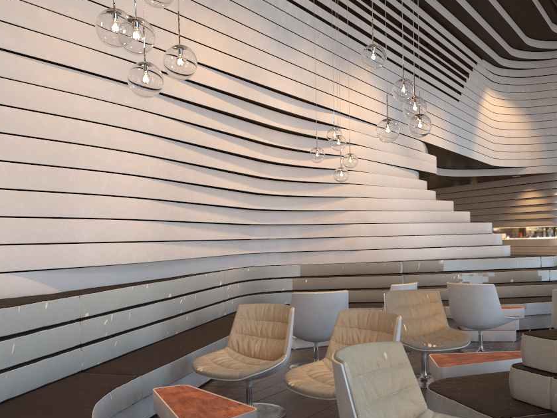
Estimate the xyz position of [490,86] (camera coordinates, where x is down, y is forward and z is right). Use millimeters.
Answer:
(-2856, 13905, 4967)

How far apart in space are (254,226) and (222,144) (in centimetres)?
160

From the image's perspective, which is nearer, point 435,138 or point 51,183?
point 51,183

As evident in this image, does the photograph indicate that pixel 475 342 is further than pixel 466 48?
No

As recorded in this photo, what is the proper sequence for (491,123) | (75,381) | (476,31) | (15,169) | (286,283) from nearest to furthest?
(75,381) < (15,169) < (286,283) < (476,31) < (491,123)

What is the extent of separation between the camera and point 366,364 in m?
2.61

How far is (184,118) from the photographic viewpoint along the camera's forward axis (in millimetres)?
5429

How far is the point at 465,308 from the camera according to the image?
19.2 feet

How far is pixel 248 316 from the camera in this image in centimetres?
446

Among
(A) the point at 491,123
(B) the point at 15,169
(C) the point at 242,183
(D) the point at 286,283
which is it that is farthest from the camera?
(A) the point at 491,123

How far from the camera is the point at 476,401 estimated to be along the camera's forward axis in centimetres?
306

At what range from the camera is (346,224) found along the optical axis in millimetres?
7959

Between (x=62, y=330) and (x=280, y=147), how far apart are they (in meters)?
3.89

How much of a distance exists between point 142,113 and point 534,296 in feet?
19.1

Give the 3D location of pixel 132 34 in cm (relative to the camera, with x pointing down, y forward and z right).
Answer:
(-78, 273, -65)

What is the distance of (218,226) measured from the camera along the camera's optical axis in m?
6.38

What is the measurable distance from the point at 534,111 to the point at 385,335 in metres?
12.4

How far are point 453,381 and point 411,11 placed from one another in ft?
26.5

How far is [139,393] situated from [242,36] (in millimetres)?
3758

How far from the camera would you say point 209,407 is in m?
3.05

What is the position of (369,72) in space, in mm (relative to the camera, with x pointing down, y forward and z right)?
(-1946, 8543, 1309)

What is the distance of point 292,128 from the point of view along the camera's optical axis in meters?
7.02

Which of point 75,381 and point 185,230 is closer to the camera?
point 75,381
